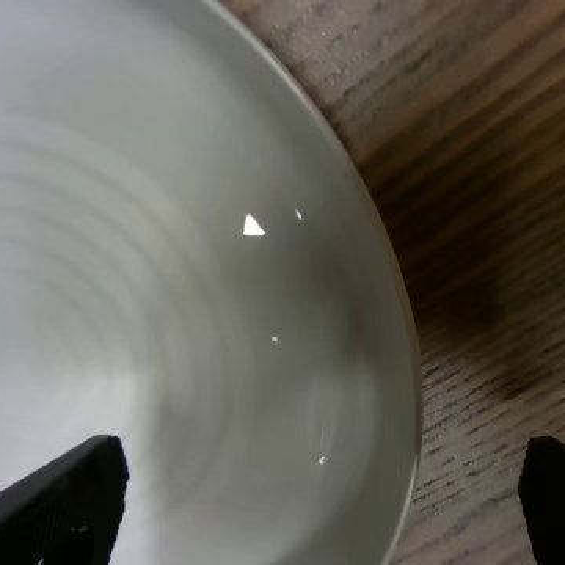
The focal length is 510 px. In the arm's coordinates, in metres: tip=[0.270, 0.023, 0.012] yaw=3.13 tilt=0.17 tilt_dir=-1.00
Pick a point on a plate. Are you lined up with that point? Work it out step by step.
Plate: pixel (109, 267)
Going straight down, the gripper lands at: (324, 406)
Error right in the picture: about -0.048 m
Error up in the picture: about 0.030 m
Picture right, in the arm's axes = (cos(yaw), sin(yaw)) = (cos(3.13), sin(3.13)) = (-1.000, 0.012)
Picture up, in the arm's axes = (-sin(yaw), cos(yaw)) = (-0.012, -1.000)
Move = error right * picture right + error up * picture up = -0.048 * (-1.000, 0.012) + 0.030 * (-0.012, -1.000) = (0.048, -0.031) m
New position = tip + move = (0.270, 0.023) + (0.048, -0.031) = (0.318, -0.008) m
Length of the move = sqrt(0.048^2 + (-0.031)^2) = 0.057 m
Lined up (within 0.02 m)? 0.057 >= 0.02, so no
